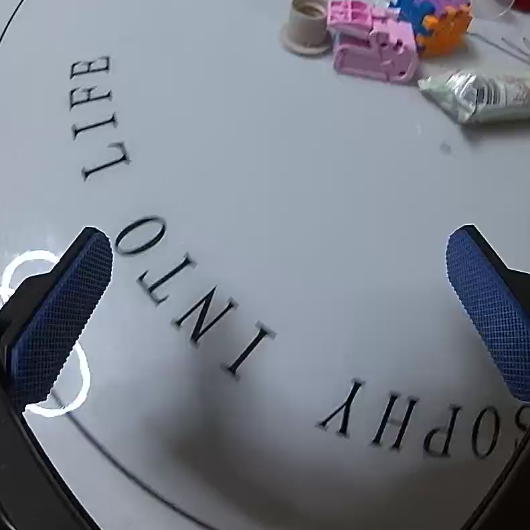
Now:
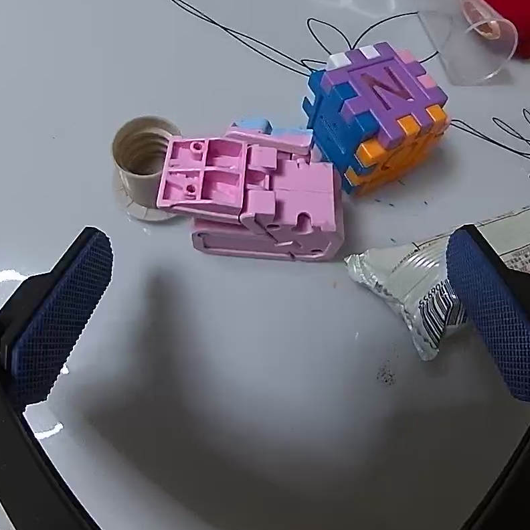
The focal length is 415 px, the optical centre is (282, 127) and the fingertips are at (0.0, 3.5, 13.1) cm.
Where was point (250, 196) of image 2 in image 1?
[374, 25]
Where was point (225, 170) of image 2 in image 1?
[361, 12]
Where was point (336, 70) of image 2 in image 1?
out of view
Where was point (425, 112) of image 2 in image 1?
[459, 6]
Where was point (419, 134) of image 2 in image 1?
[456, 16]
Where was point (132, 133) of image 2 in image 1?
[300, 3]
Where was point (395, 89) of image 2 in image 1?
out of view
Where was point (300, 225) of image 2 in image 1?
[397, 46]
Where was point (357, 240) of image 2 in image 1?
[423, 74]
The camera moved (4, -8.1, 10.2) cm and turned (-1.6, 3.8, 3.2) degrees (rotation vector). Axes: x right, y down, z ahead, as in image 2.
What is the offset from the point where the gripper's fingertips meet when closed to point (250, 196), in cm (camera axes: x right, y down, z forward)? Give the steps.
Match in image 1: (374, 25)
Lens distortion: small
With the camera's turn undone = (374, 25) rotated by (1.6, -3.8, -3.2) degrees = (340, 10)
Shift in y = 10 − 196 = -186 px
Pixels from centre = 10 − 127 = -117 px
Depth = (focal length × move down − pixels from centre × move ahead) / shift = (415 × (-8.1) − (-117) × 10.2) / (-186) = (-3361.5 − (-1193.4)) / (-186) = -2168.1 / (-186) = 11.7 cm
Right of the camera = (x − centre x) × depth / focal length = (250 − 282) × 11.7 / 415 = -0.9 cm
Down from the camera = (y − centre y) × depth / focal length = (196 − 127) × 11.7 / 415 = 1.9 cm
Offset = (right, down, depth) − fingertips = (-0.9, 1.9, 11.7) − (0.0, 3.5, 13.1) = (-0.9, -1.6, -1.4) cm
Would closing now pinch that exact spot? no
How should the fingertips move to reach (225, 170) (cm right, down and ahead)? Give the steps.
Match in image 1: (361, 12)
Lens distortion: small
With the camera's turn undone = (361, 12) rotated by (1.6, -3.8, -3.2) degrees = (327, -3)
Shift in y = -3 − 170 = -173 px
Pixels from centre = -3 − 127 = -130 px
Depth = (focal length × move down − pixels from centre × move ahead) / shift = (415 × (-8.1) − (-130) × 10.2) / (-173) = (-3361.5 − (-1326)) / (-173) = -2035.5 / (-173) = 11.8 cm
Right of the camera = (x − centre x) × depth / focal length = (225 − 282) × 11.8 / 415 = -1.6 cm
Down from the camera = (y − centre y) × depth / focal length = (170 − 127) × 11.8 / 415 = 1.2 cm
Offset = (right, down, depth) − fingertips = (-1.6, 1.2, 11.8) − (0.0, 3.5, 13.1) = (-1.6, -2.3, -1.3) cm
Would closing now pinch that exact spot? no
